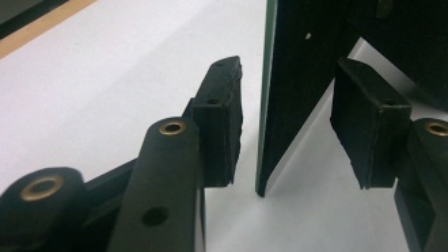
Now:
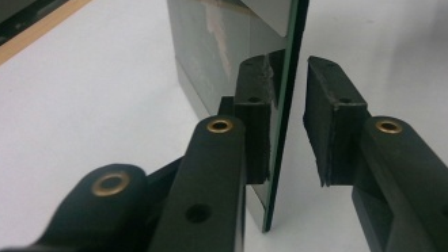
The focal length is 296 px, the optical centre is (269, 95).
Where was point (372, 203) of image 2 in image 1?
on the gripper
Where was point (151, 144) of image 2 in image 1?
hidden
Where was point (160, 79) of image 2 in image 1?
[240, 44]
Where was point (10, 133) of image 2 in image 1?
[76, 85]
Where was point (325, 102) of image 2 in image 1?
on the gripper
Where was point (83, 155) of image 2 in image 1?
[154, 117]
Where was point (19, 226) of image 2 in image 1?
hidden
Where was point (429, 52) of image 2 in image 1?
out of view
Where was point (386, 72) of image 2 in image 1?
out of view
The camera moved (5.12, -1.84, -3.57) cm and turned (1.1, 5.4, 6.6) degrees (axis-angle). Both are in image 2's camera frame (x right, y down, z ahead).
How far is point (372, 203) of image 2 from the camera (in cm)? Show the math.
Same point in image 1: it moves with the camera, so can't triangulate
Depth ≈ 7.7 cm
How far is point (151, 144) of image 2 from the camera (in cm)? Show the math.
Same point in image 1: hidden, so can't triangulate
Depth ≈ 23.0 cm
